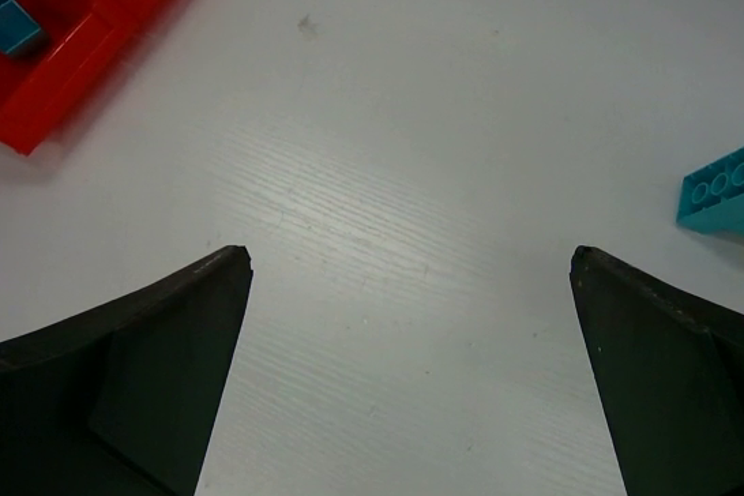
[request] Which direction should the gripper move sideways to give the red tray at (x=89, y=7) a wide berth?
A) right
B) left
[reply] A
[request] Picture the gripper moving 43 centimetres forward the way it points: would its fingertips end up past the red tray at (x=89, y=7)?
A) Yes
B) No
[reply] A
